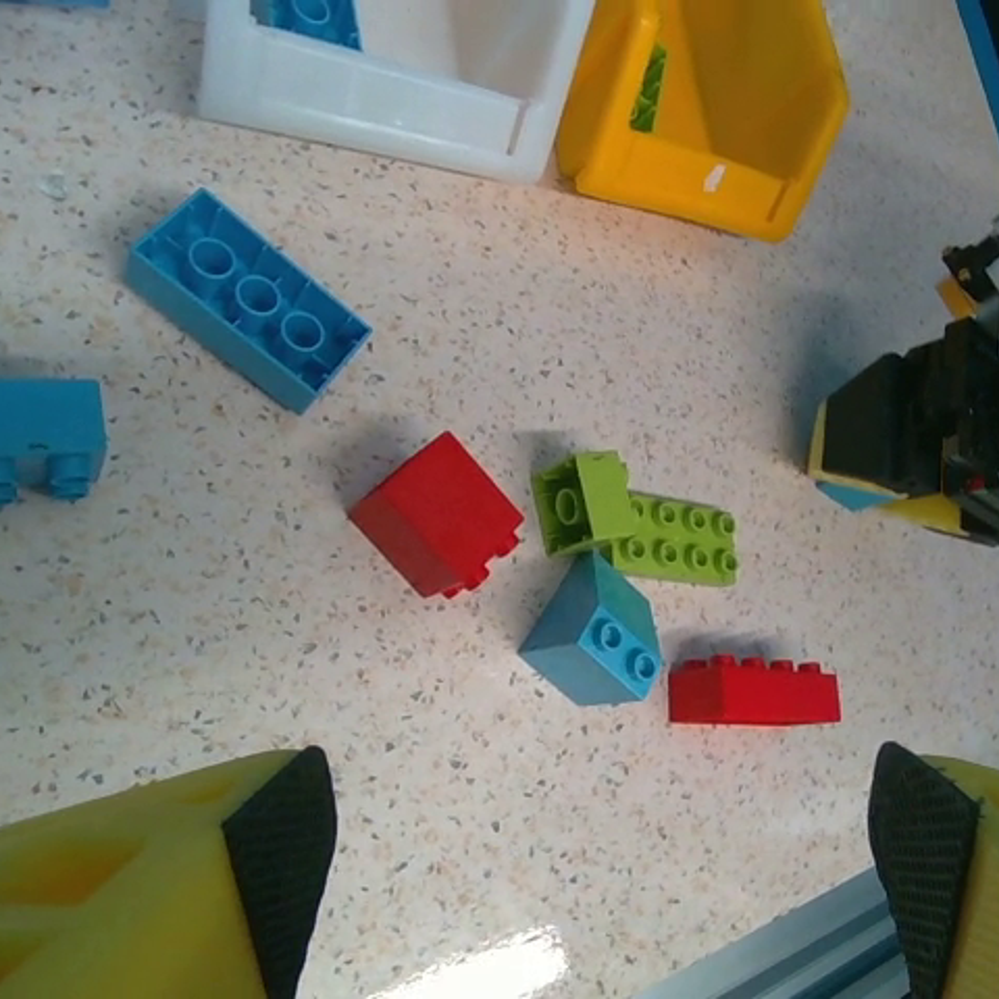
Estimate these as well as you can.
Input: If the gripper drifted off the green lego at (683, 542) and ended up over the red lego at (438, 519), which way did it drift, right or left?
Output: Left.
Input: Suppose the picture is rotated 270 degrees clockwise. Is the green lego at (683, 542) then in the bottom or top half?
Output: Top.
